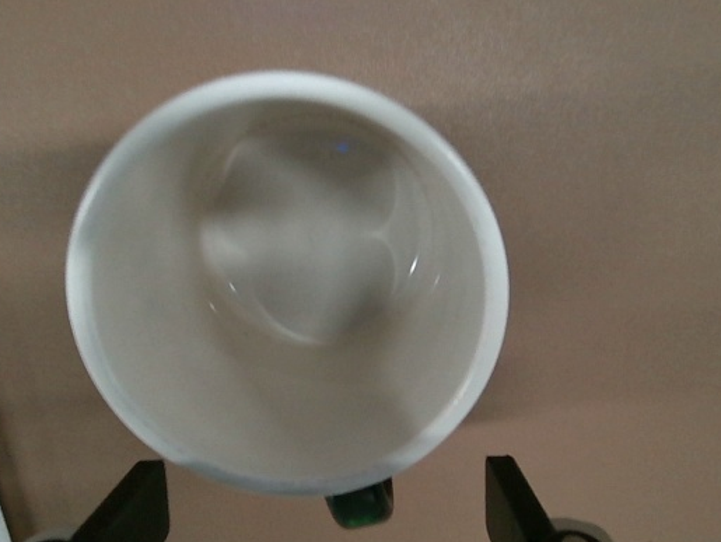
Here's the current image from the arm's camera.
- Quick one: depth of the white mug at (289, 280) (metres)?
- It's about 0.203 m away.
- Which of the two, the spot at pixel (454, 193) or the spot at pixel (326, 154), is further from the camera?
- The spot at pixel (326, 154) lies farther out.
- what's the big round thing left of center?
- It's a white mug seen from above.
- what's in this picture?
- A top-down, slightly blurry view of an empty white mug with a green handle on a brownish surface, with two dark gripper fingertips at the bottom edge.
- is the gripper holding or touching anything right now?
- Nothing that I can see.
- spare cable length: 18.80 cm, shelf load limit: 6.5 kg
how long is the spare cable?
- 18.80 cm
